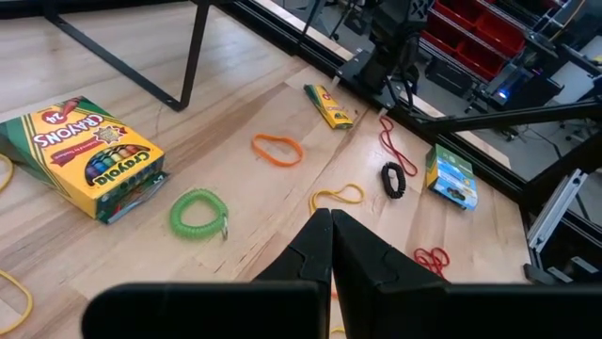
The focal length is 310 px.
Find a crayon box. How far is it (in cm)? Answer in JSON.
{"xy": [68, 142], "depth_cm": 24.1}
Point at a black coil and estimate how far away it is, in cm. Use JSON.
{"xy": [396, 194], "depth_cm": 40.9}
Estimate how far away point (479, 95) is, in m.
3.511
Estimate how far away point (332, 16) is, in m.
2.944
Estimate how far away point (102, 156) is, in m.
0.246
